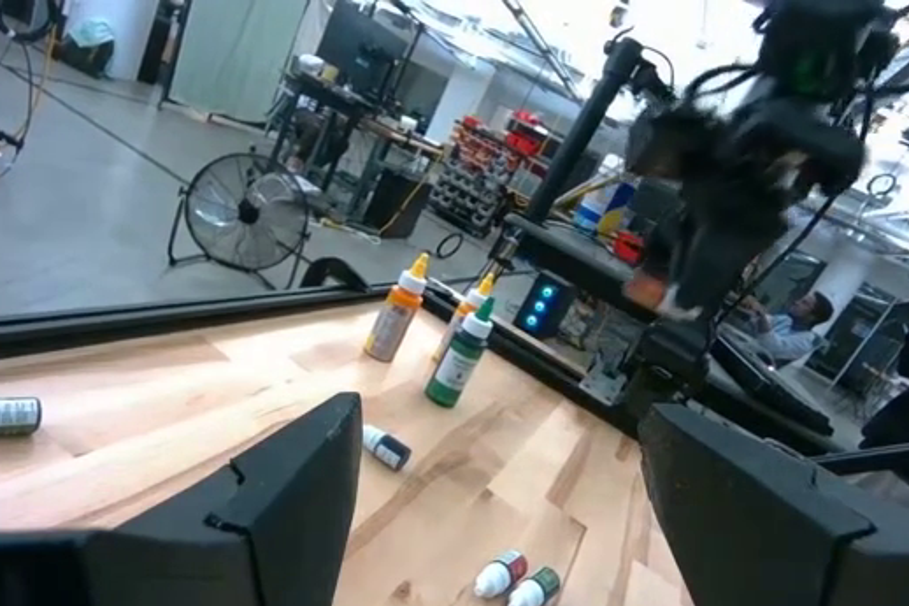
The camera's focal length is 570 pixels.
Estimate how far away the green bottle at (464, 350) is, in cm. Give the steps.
Real span ≈ 12.2 cm
Edges: (436, 403), (492, 300)
Span in pixels = sqrt((492 - 436)^2 + (403 - 300)^2) = 117 px
Distance = focal length * real span / span in pixels = 570 * 12.2 / 117 = 59.4 cm
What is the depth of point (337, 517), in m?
0.09
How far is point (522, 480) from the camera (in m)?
0.53
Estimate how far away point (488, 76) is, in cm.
458.9
